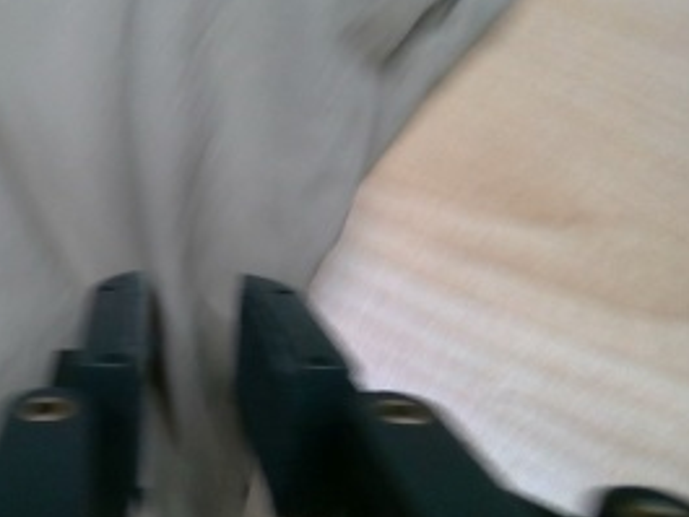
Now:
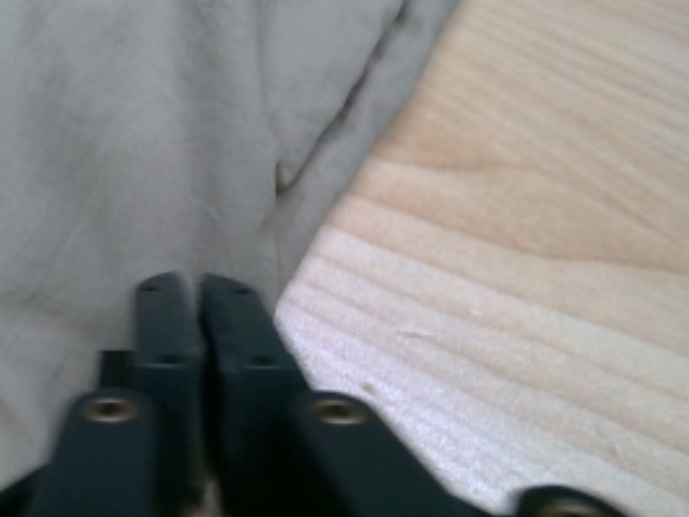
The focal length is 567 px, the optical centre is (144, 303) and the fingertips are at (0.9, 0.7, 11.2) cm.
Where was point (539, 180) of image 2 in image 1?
[639, 234]
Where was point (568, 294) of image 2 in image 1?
[678, 354]
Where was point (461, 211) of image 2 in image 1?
[558, 264]
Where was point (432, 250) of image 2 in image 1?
[528, 304]
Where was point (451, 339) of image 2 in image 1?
[551, 397]
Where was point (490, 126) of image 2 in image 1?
[583, 176]
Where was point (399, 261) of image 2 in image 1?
[492, 314]
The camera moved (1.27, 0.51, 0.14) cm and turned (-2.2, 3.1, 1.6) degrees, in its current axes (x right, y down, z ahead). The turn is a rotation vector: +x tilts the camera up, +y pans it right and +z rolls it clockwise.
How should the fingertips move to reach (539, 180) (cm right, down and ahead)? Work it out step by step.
Match in image 1: (639, 234)
Lens distortion: small
Without the rotation = (639, 234) rotated by (2.2, -3.1, -1.6) degrees = (588, 202)
Shift in x = 588 - 539 = 49 px
Pixels from centre = 588 - 144 = 444 px
Depth = (focal length * move right - pixels from centre * move ahead) / shift = (567 * 1.27 - 444 * 0.14) / 49 = (720.09 - 62.16) / 49 = 657.93 / 49 = 13.4 cm
Right of the camera = (x - centre x) * depth / focal length = (539 - 144) * 13.4 / 567 = 9.3 cm
Down from the camera = (y - centre y) * depth / focal length = (180 - 303) * 13.4 / 567 = -2.9 cm
Offset = (right, down, depth) - fingertips = (9.3, -2.9, 13.4) - (0.9, 0.7, 11.2) = (8.4, -3.6, 2.2) cm
Would closing now pinch that exact spot? no
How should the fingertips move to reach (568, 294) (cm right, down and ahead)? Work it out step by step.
Match in image 1: (678, 354)
Lens distortion: small
Without the rotation = (678, 354) rotated by (2.2, -3.1, -1.6) degrees = (623, 316)
Shift in x = 623 - 568 = 55 px
Pixels from centre = 623 - 144 = 479 px
Depth = (focal length * move right - pixels from centre * move ahead) / shift = (567 * 1.27 - 479 * 0.14) / 55 = (720.09 - 67.06) / 55 = 653.03 / 55 = 11.9 cm
Right of the camera = (x - centre x) * depth / focal length = (568 - 144) * 11.9 / 567 = 8.9 cm
Down from the camera = (y - centre y) * depth / focal length = (294 - 303) * 11.9 / 567 = -0.2 cm
Offset = (right, down, depth) - fingertips = (8.9, -0.2, 11.9) - (0.9, 0.7, 11.2) = (8.0, -0.9, 0.7) cm
Would closing now pinch that exact spot? no
